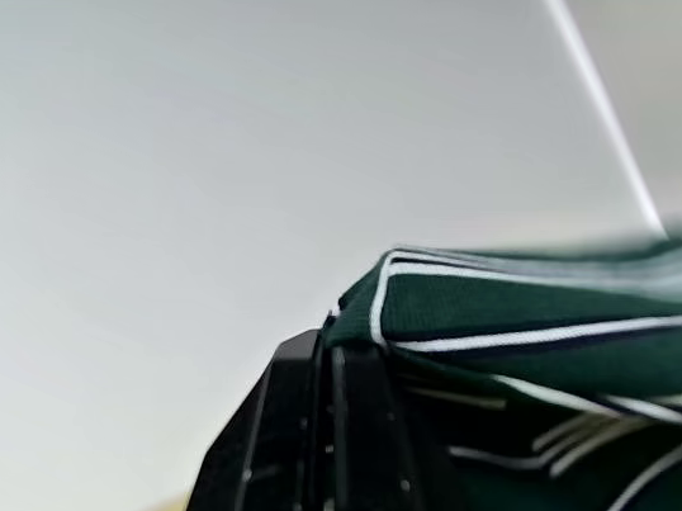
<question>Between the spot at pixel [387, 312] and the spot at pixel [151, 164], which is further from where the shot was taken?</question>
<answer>spot at pixel [151, 164]</answer>
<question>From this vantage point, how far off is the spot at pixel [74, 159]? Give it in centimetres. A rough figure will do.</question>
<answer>46</answer>
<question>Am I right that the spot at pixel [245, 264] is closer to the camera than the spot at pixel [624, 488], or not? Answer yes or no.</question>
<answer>no</answer>
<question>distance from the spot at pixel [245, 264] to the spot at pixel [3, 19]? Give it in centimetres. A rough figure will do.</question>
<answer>40</answer>
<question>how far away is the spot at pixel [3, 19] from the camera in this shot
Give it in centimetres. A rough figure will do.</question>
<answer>45</answer>
